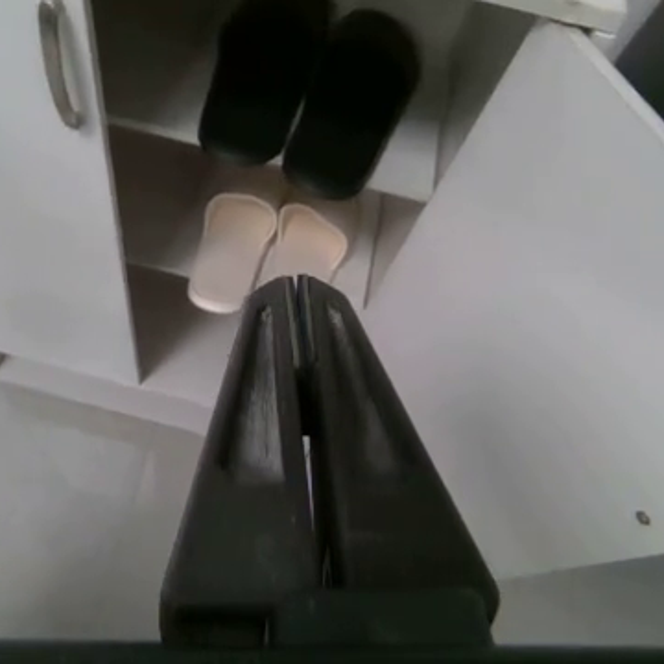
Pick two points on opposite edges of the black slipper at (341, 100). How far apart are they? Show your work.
Physical size ≈ 8.1 cm
Edge pixels: (310, 86), (394, 125)
Size in the image = √((394 - 310)² + (125 - 86)²) = 93 px
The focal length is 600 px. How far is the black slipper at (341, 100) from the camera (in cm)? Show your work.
Depth = focal length · physical size / size in the image = 600 · 8.1 / 93 = 52.3 cm
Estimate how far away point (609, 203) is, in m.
0.33
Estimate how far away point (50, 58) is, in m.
0.34
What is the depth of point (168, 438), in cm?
101.8
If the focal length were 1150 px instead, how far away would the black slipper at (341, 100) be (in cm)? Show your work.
Depth = focal length · physical size / size in the image = 1150 · 8.1 / 93 = 100.2 cm
